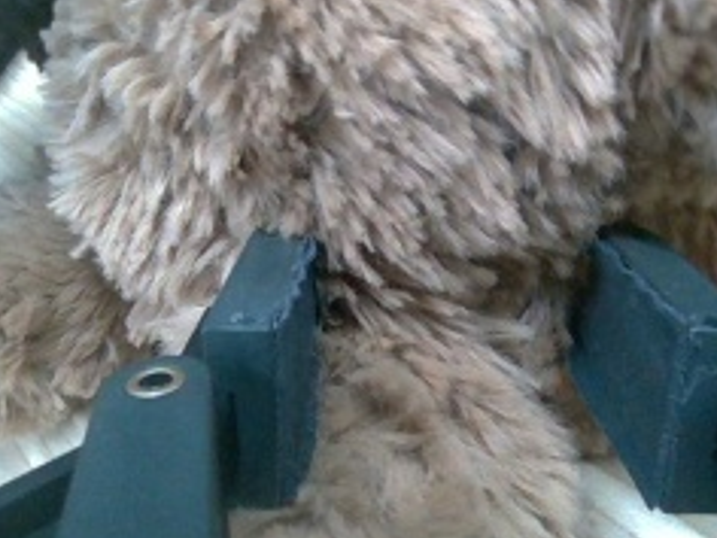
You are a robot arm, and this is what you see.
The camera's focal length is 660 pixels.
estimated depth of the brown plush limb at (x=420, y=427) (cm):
8
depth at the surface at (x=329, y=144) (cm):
8
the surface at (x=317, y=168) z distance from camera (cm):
8
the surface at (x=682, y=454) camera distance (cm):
7
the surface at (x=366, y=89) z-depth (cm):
8
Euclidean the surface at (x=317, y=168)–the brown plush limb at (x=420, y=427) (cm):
3
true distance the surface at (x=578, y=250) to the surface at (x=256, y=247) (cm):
4
